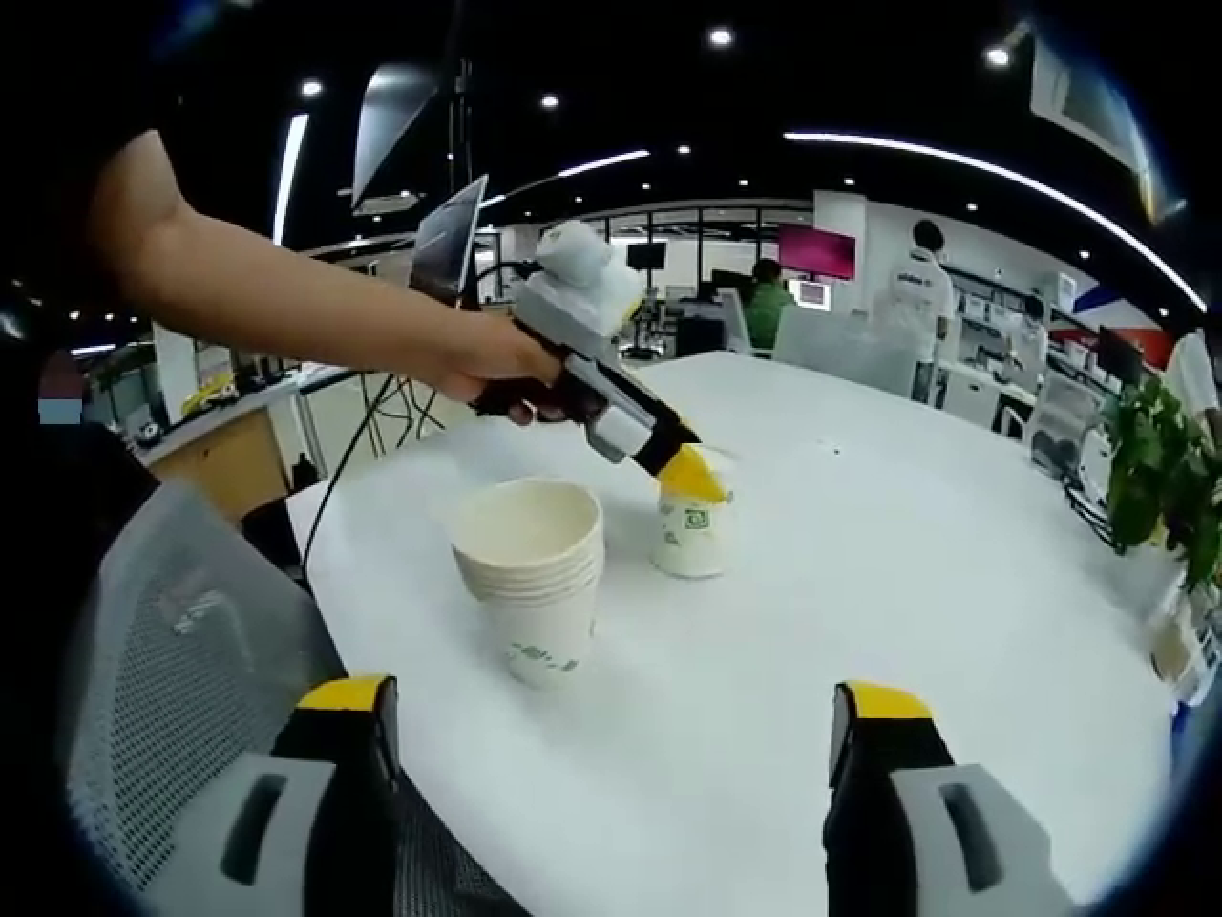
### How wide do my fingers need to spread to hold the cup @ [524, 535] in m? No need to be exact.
~0.06 meters

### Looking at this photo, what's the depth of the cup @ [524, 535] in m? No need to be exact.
~0.21 meters

